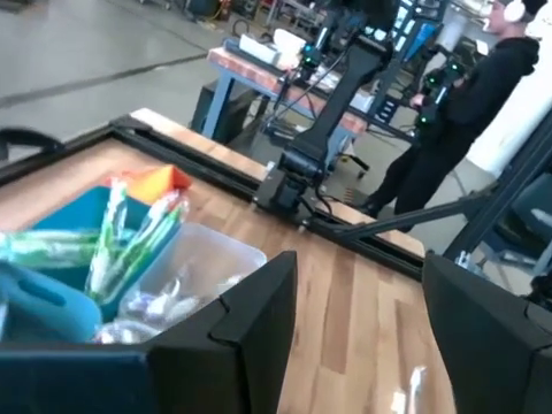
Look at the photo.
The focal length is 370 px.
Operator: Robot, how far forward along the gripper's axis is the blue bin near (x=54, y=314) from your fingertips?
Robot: Around 0.207 m to go.
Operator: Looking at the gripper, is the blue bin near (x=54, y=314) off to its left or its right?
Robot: Pretty sure it's left.
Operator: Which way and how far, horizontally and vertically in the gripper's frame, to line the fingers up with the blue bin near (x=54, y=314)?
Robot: Move the gripper 0.278 m to the left and 0.164 m down.
